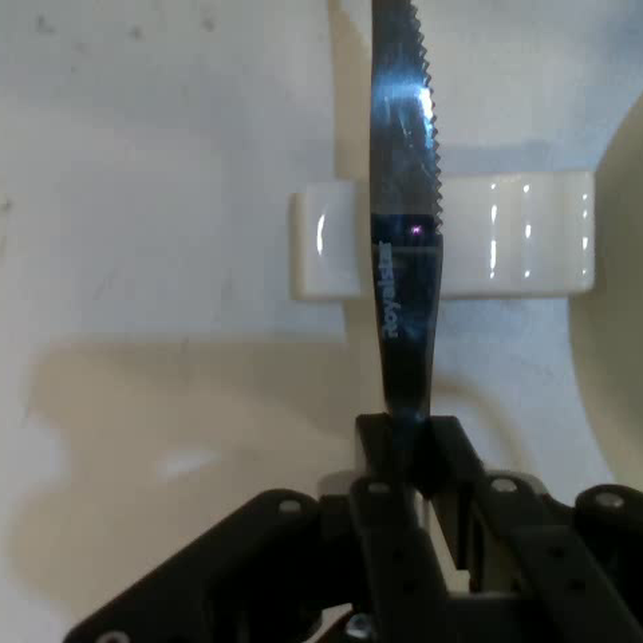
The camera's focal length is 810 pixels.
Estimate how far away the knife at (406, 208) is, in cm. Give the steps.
Real span: about 1.5 cm
Edge pixels: (371, 210), (442, 207)
Span in the image = sqrt((442 - 371)^2 + (210 - 207)^2) = 71 px
Depth = focal length * real span / span in the image = 810 * 1.5 / 71 = 17.1 cm
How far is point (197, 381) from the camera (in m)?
0.231
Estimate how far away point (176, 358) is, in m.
0.231
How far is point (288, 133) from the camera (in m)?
0.227
